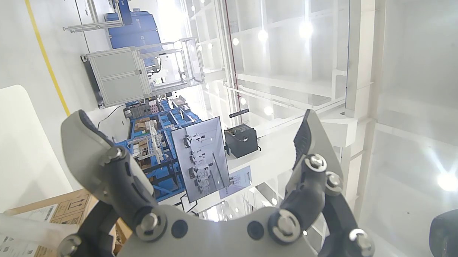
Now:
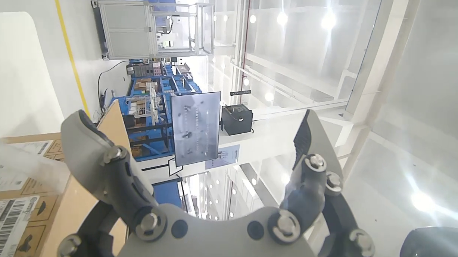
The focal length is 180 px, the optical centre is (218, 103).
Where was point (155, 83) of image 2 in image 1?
[154, 121]
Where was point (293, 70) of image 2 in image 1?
[285, 81]
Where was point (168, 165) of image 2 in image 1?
[181, 203]
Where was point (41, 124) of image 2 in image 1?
[44, 189]
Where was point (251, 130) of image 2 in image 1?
[258, 148]
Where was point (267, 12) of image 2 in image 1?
[248, 33]
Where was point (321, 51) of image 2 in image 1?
[307, 57]
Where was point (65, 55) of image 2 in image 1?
[62, 112]
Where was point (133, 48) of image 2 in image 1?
[127, 91]
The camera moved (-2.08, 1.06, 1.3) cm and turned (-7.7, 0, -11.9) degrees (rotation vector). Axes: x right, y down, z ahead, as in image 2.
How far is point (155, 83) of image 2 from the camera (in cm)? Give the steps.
In image 1: (154, 121)
Lens distortion: small
Corrected for the turn = (154, 121) rotated by (7.7, 0, 11.9) degrees = (154, 83)
Disparity in x = 154 - 155 = -1 px, too small to triangulate
Depth by eye: about 456.6 cm
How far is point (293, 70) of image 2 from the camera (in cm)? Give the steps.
In image 1: (285, 81)
Lens distortion: small
Corrected for the turn = (285, 81) rotated by (7.7, 0, 11.9) degrees = (292, 71)
Disparity in x = 292 - 293 = -1 px, too small to triangulate
Depth by eye: about 509.9 cm
